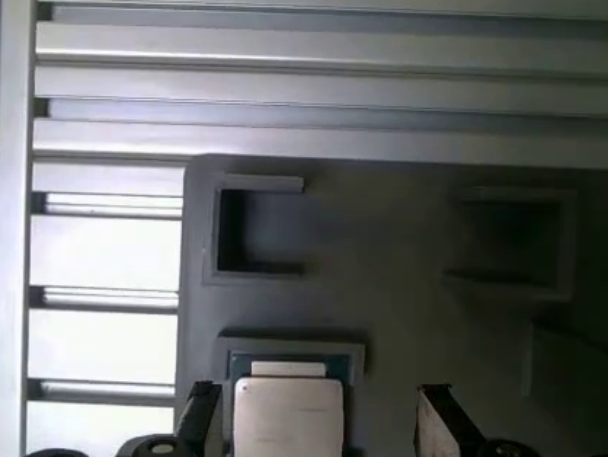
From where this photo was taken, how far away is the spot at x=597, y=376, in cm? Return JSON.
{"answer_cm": 19.6}

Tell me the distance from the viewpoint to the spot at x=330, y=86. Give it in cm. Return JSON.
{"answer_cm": 23.8}

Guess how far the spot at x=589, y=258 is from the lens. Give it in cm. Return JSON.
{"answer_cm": 23.8}

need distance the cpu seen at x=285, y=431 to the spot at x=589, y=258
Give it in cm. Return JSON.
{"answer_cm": 14.1}

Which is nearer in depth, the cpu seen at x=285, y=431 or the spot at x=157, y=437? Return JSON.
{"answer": "spot at x=157, y=437"}

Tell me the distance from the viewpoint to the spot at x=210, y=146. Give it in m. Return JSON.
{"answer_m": 0.237}

